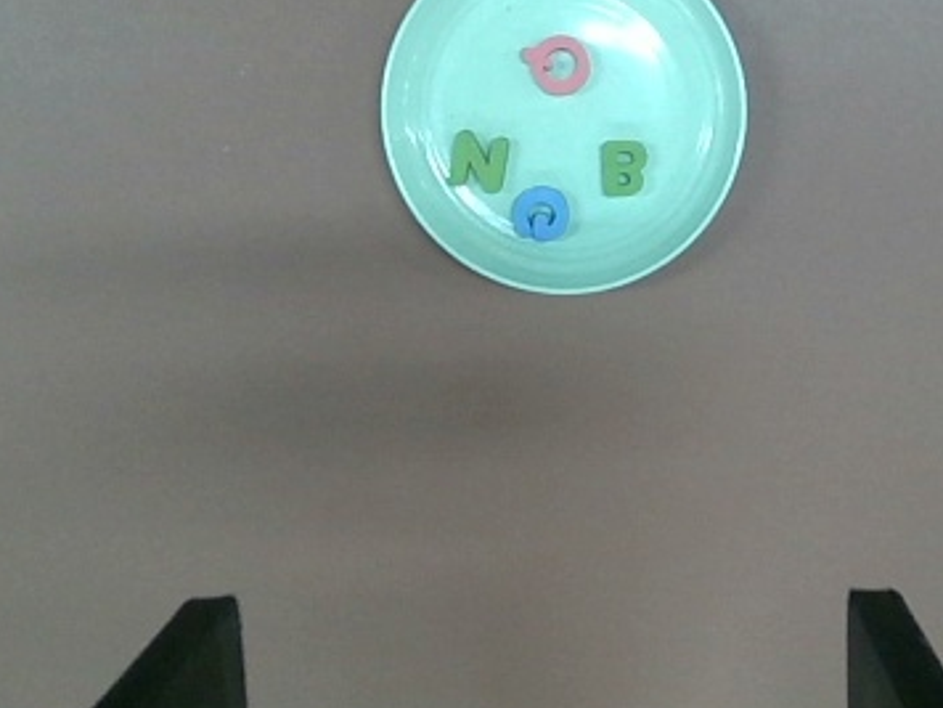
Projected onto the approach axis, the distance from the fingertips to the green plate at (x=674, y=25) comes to 16.4 inches.
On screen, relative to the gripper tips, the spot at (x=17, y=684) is lower.
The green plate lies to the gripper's right.
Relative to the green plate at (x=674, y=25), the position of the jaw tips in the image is lower.
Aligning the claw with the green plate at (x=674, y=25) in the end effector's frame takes 1.9 inches right and 5.1 inches up.
